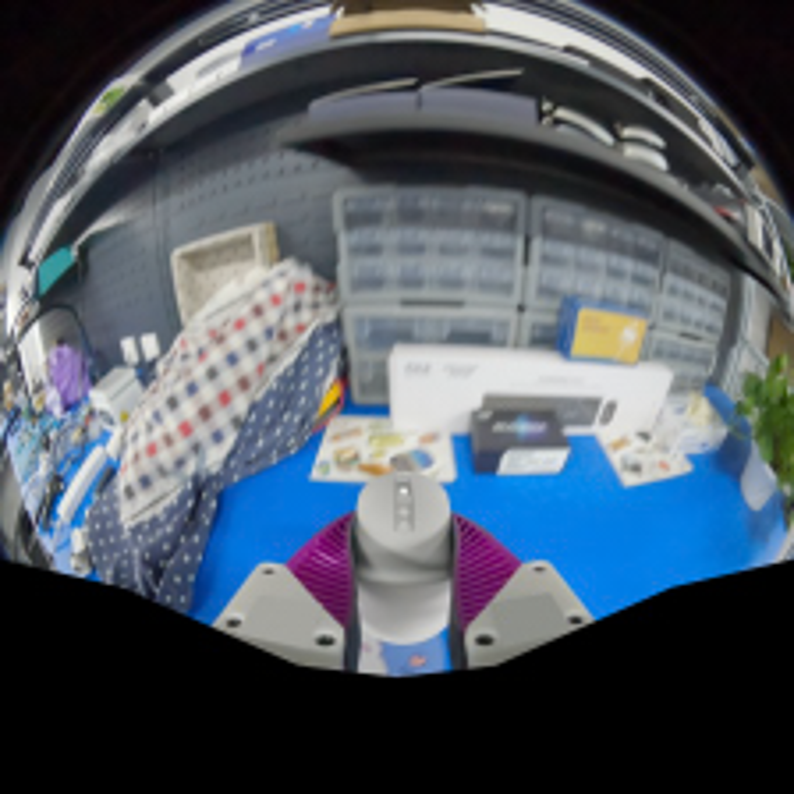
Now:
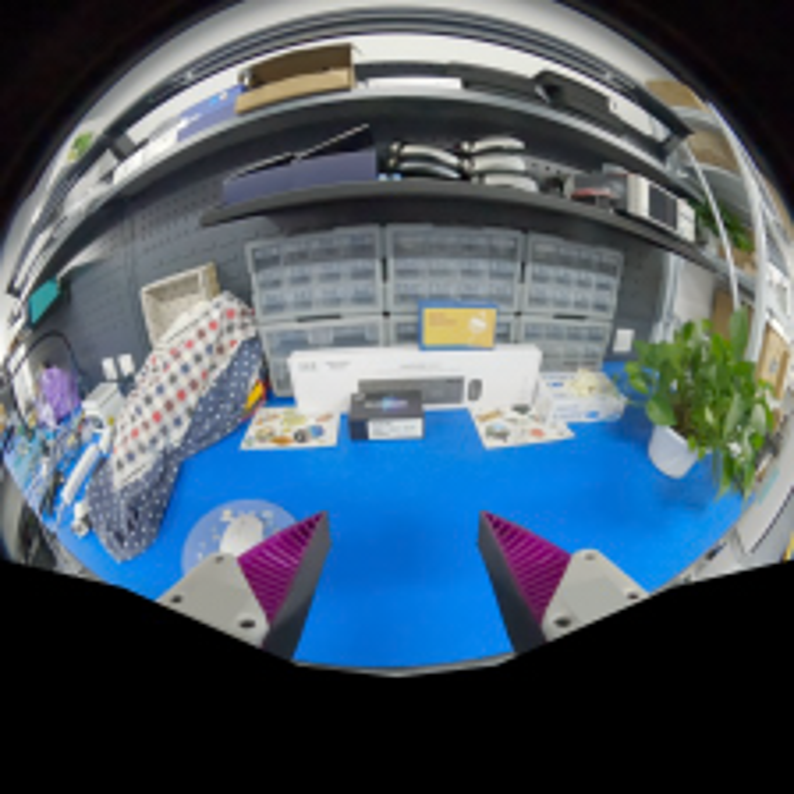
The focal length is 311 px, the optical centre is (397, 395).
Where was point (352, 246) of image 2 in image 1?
[489, 213]
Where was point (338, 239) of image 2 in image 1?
[471, 201]
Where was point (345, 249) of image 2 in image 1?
[479, 217]
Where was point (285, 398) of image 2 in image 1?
[370, 407]
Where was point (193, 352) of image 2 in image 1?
[244, 336]
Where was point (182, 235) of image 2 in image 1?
[232, 189]
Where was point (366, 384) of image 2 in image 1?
[494, 399]
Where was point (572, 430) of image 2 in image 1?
[690, 463]
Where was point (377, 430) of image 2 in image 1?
[512, 463]
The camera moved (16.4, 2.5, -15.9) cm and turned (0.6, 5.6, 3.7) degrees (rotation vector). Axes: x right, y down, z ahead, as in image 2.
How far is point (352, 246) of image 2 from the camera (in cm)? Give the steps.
Same point in image 1: (489, 213)
Lens distortion: too large to triangulate
Depth ≈ 54.7 cm
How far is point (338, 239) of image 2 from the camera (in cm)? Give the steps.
Same point in image 1: (471, 201)
Lens distortion: too large to triangulate
Depth ≈ 53.7 cm
